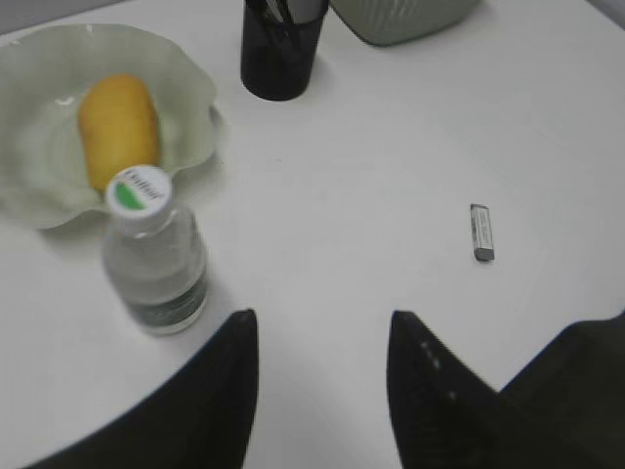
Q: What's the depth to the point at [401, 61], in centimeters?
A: 57.6 centimeters
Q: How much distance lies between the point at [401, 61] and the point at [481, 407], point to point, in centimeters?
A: 55.1 centimeters
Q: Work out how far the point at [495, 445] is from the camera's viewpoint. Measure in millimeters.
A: 66 millimeters
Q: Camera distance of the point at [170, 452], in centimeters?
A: 6.4 centimeters
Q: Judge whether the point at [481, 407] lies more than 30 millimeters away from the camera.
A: yep
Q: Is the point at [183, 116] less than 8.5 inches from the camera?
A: nope
